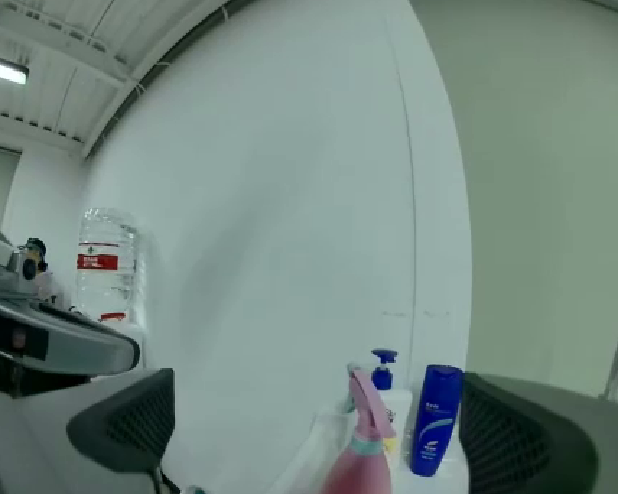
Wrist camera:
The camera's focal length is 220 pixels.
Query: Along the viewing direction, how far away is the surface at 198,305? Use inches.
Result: 22.7 in
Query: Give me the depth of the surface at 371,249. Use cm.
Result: 39.4 cm
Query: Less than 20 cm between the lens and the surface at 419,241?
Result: nope
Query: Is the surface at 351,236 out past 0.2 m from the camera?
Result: yep
